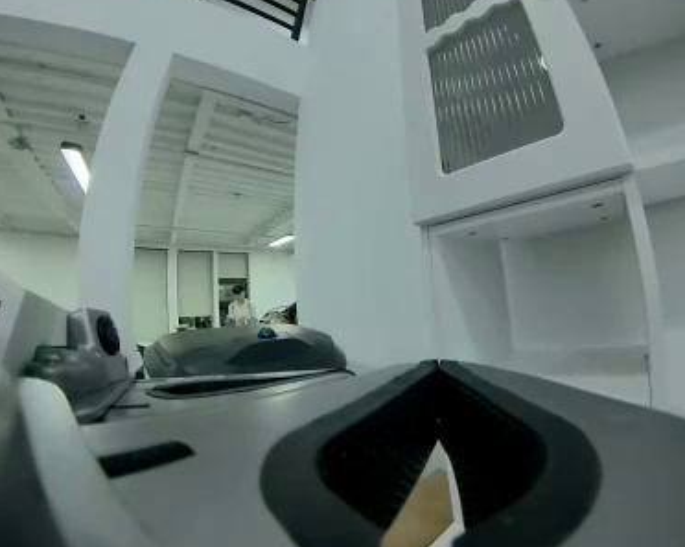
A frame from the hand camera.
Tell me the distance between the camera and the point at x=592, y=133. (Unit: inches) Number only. 7.1
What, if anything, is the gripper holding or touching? Nothing that can be clearly seen
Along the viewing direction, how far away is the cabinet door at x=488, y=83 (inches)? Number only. 11.1
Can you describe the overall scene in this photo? Dark grey gripper or robot parts fill the bottom of the view, with a white cabinet rising on the right that has a patterned panel in its door and open compartments. On the left, white-framed openings look into a large room with ceiling lights. A person in light clothing is visible in the distance.
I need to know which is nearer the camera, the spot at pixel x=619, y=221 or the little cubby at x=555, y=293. spot at pixel x=619, y=221
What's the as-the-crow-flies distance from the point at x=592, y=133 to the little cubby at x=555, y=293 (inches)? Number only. 13.2
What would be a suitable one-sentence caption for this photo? A wide-angle view from a gripper looks up past white cabinetry into a bright room with a slatted ceiling.
